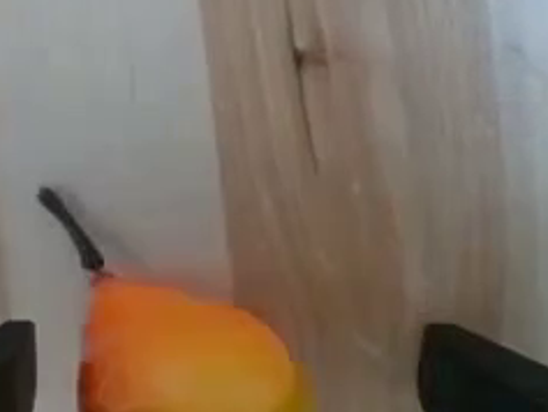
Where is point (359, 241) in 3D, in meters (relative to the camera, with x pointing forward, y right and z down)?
(0.112, 0.012, 0.005)

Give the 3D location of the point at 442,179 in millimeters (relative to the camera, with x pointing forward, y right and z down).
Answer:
(111, 23, -4)

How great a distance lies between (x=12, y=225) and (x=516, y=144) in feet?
0.245

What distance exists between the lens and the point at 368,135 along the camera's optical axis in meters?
0.110

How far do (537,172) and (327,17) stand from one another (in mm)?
36

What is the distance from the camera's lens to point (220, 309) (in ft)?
0.357

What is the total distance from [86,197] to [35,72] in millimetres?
20

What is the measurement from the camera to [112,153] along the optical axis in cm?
11.1

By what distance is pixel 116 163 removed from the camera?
4.38 inches

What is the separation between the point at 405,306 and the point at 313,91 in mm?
34

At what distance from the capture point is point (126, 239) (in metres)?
0.113

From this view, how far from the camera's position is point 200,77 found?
10.9cm

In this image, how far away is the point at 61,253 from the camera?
11.3cm

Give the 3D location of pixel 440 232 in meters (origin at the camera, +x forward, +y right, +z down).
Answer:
(0.112, 0.023, 0.004)

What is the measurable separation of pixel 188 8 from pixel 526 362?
64mm

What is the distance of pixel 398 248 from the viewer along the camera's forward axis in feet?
0.369

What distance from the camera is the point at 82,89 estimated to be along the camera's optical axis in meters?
0.110

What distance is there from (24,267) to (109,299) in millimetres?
17
